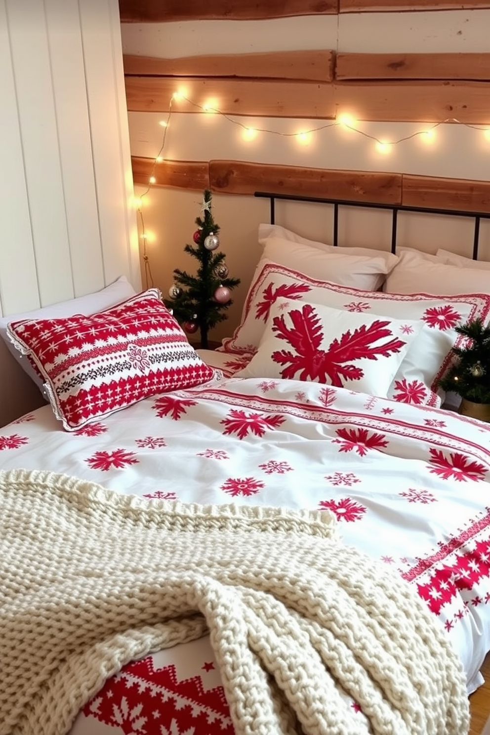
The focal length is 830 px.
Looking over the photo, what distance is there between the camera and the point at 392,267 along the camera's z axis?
9.46ft

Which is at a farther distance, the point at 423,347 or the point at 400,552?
the point at 423,347

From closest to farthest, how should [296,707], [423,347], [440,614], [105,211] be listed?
[296,707]
[440,614]
[423,347]
[105,211]

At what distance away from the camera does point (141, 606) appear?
150 centimetres

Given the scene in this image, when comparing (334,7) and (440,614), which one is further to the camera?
(334,7)

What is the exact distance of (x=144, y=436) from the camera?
7.60 feet

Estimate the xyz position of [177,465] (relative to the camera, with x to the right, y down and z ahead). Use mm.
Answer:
(-172, 249, 2115)

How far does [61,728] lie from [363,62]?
233cm

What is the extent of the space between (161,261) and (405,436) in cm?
176

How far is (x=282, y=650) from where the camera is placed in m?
1.38

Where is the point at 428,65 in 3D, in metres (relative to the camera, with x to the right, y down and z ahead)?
(0.61, -1.00, 2.74)

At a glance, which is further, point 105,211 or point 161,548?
point 105,211

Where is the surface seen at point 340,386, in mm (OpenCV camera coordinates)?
(288, 57, 2488)

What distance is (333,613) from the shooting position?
4.78ft

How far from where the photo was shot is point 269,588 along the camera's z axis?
1.50 metres

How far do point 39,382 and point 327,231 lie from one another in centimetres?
123

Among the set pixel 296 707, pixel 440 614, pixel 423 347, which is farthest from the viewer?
pixel 423 347

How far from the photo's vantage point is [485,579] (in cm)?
177

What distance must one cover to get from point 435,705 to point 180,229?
2.44m

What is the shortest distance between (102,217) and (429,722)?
7.06 ft

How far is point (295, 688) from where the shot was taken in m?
1.33

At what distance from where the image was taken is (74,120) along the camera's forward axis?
2.86 m

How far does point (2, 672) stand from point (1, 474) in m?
0.61
